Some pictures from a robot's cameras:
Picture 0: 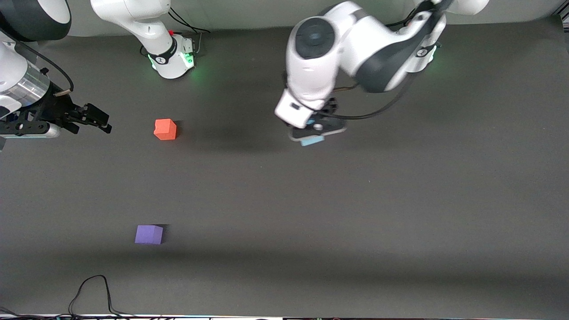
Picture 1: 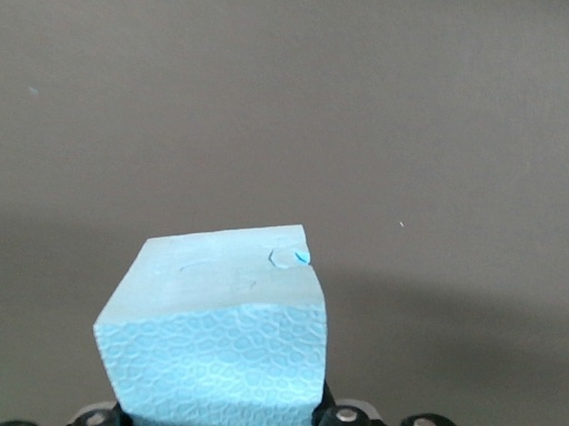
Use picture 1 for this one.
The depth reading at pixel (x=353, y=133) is 0.449 m.
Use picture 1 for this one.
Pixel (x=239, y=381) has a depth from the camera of 0.111 m.
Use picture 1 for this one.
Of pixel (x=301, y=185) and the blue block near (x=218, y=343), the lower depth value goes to the blue block near (x=218, y=343).
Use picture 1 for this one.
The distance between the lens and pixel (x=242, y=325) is 0.106 m.
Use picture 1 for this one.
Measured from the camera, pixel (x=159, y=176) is 0.452 m away.
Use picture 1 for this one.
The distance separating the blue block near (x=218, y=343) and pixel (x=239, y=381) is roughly 0.013 m.
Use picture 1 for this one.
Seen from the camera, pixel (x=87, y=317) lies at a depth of 0.479 m.
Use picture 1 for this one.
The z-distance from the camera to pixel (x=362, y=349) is 0.492 m.
